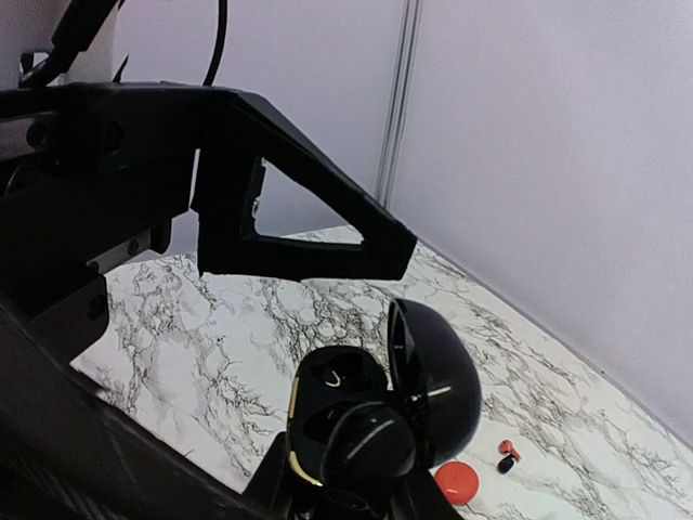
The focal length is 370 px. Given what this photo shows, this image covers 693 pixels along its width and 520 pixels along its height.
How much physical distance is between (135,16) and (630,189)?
32.90 inches

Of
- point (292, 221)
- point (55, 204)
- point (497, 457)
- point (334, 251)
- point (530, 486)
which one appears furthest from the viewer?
point (292, 221)

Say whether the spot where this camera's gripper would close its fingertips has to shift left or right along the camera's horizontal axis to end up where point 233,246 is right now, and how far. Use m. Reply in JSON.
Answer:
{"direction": "left", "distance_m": 0.037}

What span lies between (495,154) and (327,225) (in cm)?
42.6

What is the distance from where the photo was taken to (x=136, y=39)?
490 mm

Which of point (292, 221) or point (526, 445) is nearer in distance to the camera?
point (526, 445)

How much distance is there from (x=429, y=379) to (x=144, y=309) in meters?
0.55

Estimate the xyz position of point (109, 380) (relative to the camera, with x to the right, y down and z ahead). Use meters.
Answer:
(-0.282, 0.152, 0.388)

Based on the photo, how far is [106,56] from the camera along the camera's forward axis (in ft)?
0.28

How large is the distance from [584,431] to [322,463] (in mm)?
507

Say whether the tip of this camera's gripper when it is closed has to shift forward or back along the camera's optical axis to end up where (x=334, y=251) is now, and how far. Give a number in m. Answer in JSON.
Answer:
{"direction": "forward", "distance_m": 0.024}

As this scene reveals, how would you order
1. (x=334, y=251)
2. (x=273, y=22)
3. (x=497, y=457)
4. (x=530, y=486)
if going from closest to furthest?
(x=334, y=251)
(x=530, y=486)
(x=497, y=457)
(x=273, y=22)

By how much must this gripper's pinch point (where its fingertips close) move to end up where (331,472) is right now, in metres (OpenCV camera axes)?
(-0.002, -0.014, -0.035)

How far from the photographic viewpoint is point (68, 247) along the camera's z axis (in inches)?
3.06

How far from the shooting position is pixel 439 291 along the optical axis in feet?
2.15

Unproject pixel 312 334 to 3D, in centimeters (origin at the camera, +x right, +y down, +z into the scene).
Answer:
(-3.5, 10.8, 52.3)

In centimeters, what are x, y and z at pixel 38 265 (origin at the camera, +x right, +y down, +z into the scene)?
(-7.1, 0.2, 6.9)

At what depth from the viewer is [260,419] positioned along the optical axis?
385 mm

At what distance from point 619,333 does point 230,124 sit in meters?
0.64

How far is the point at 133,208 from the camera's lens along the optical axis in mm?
99

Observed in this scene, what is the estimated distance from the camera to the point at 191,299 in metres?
0.55

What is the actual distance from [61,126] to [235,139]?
56 mm

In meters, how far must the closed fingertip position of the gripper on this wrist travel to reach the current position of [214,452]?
0.31

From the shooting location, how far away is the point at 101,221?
0.09 meters

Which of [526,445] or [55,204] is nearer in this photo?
[55,204]

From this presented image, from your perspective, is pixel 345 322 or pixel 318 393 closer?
pixel 318 393

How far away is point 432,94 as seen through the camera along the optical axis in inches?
29.62
